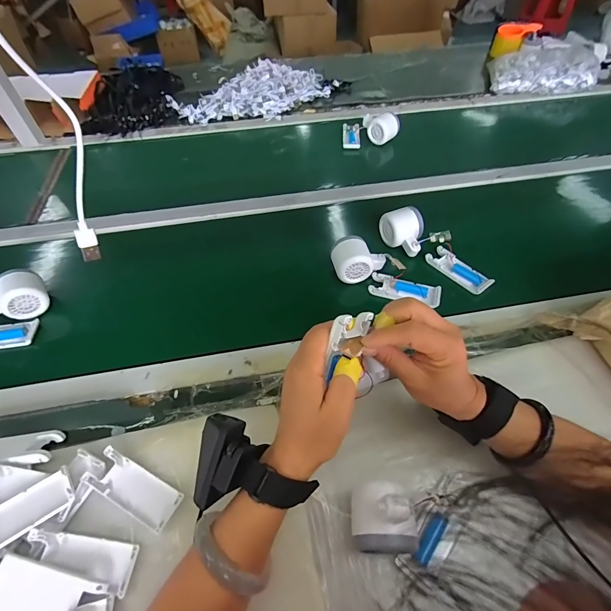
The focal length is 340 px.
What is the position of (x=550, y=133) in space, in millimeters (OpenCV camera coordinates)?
(987, -692, 1380)

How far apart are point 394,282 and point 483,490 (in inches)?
11.54

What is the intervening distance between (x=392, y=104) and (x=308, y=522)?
0.996 meters

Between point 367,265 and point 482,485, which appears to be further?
point 367,265

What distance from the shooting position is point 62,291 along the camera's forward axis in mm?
563

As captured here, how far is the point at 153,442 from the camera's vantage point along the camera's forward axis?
1.289 feet

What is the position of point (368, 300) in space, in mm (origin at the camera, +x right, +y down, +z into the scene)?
(103, -8, 564)

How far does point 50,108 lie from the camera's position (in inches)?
34.64

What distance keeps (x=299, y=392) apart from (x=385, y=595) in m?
0.212

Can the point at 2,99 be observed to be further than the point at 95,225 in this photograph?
Yes

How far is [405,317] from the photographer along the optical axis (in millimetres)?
299

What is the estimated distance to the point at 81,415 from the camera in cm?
41.0

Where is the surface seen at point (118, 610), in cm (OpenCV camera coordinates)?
(-16.3, 26.6, 30.0)

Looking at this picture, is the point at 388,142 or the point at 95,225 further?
the point at 388,142

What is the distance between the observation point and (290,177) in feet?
2.685

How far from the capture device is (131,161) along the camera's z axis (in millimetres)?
815

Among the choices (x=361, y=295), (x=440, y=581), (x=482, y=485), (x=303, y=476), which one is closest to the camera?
(x=303, y=476)

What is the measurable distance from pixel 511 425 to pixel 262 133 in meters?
0.872

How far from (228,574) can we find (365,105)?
3.354ft

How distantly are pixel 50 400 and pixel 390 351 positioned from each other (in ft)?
1.354

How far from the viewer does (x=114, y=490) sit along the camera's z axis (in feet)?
1.167

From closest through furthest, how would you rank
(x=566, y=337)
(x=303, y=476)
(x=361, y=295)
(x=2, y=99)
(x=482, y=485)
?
(x=303, y=476) < (x=482, y=485) < (x=566, y=337) < (x=361, y=295) < (x=2, y=99)

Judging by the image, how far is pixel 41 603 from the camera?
296 mm
